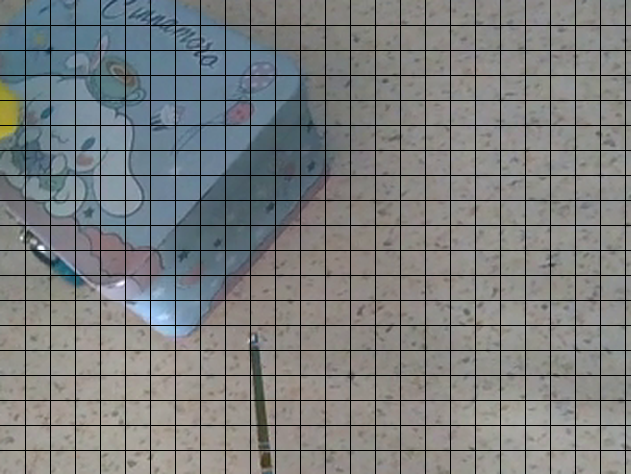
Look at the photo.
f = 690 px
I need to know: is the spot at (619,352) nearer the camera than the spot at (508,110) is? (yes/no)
yes
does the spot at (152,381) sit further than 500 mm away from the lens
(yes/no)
no
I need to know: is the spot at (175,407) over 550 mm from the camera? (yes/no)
no
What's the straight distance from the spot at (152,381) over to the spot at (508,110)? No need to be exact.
roughly 223 mm
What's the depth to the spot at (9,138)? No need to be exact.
Maybe 324 mm.
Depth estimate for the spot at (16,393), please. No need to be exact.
The depth is 345 mm.
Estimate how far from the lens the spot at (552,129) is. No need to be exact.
The depth is 349 mm.
